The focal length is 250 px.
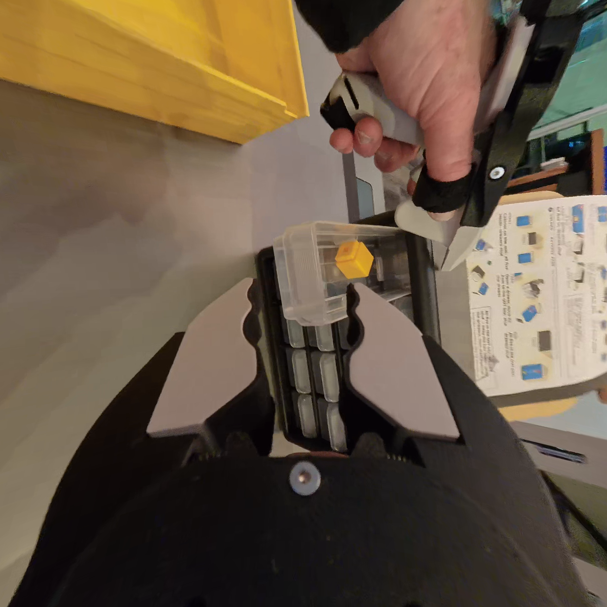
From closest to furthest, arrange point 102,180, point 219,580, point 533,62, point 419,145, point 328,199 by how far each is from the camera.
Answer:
point 219,580
point 533,62
point 419,145
point 102,180
point 328,199

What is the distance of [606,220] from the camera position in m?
0.399

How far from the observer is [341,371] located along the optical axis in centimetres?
28.7

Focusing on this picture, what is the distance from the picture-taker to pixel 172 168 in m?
0.269

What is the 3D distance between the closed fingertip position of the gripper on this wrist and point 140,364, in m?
0.195

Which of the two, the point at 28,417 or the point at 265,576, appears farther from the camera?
the point at 28,417

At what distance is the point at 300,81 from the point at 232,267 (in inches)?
8.40

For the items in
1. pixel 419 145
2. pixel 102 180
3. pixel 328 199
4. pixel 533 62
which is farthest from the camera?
pixel 328 199

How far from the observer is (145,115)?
0.244m

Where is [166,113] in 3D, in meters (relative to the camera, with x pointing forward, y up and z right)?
(0.245, 0.183, -0.132)

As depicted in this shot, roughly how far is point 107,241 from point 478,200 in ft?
0.951

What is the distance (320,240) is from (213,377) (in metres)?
0.119

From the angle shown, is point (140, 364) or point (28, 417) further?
point (140, 364)

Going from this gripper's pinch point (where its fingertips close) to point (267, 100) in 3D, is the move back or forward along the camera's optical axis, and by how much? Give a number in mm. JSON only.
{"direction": "forward", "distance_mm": 96}

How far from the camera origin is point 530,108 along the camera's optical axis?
0.399ft

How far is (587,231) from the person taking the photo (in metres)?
0.382

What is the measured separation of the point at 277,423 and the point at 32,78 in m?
0.409

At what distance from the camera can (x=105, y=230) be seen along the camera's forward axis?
0.224 m

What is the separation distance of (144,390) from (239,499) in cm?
4.1

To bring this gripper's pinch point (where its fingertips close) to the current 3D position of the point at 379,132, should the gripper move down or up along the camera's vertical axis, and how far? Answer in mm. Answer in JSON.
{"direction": "up", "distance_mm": 108}

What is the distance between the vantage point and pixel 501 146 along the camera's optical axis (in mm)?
132

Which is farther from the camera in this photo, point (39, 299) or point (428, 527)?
point (39, 299)

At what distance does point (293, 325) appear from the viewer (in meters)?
0.318

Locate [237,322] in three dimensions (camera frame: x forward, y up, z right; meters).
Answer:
(0.095, -0.007, -0.024)

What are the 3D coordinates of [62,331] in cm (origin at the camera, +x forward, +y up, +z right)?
(20.2, -2.2, -19.1)

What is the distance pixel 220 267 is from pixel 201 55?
245 millimetres

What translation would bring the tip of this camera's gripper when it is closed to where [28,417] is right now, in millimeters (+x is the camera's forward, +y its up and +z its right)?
(43, -93, -202)
